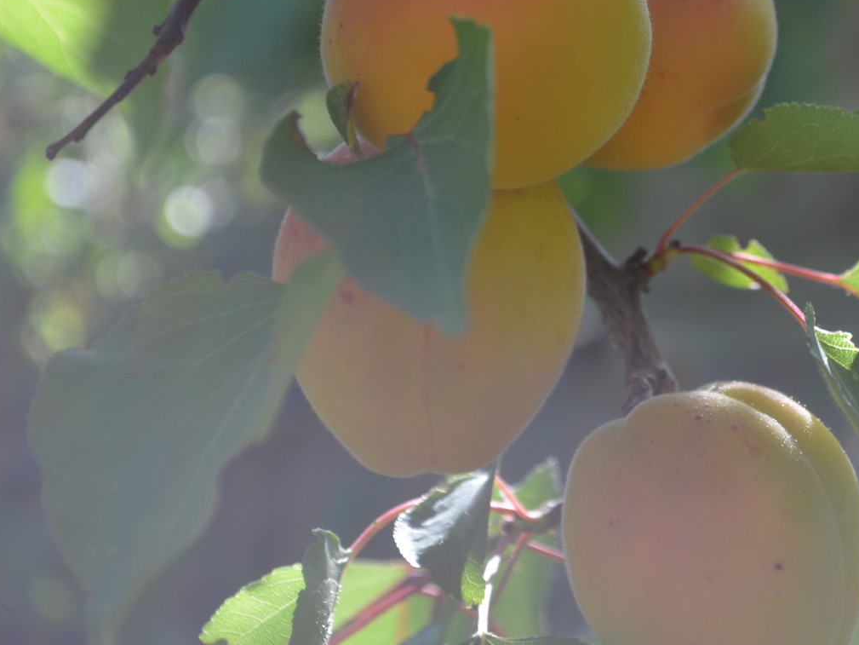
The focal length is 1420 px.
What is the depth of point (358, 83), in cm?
20.3
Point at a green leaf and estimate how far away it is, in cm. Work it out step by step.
Pixel: (162, 422)
Edges: (69, 563), (319, 256)
Size in pixels = sqrt((319 - 69)^2 + (563 - 256)^2) = 396 px
Actual size ≈ 5.1 cm
Distance from the camera = focal length * actual size / size in pixels = 1420 * 5.1 / 396 = 18.3 cm
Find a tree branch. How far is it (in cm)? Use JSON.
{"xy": [186, 7], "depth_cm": 23.1}
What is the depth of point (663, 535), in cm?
22.1
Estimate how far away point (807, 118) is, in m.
0.24
